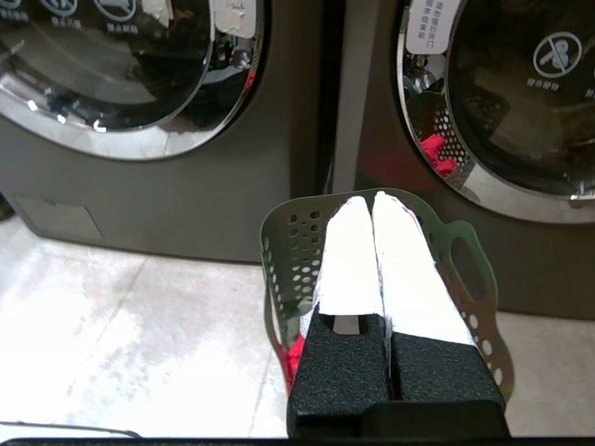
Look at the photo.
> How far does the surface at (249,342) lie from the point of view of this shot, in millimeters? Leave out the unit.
795
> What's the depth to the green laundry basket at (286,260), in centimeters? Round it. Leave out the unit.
70
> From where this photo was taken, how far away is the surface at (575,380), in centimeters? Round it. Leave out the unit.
73
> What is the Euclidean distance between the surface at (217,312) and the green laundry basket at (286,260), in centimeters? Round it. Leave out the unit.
23
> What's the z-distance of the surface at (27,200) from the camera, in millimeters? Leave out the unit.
866
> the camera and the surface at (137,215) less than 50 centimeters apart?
No
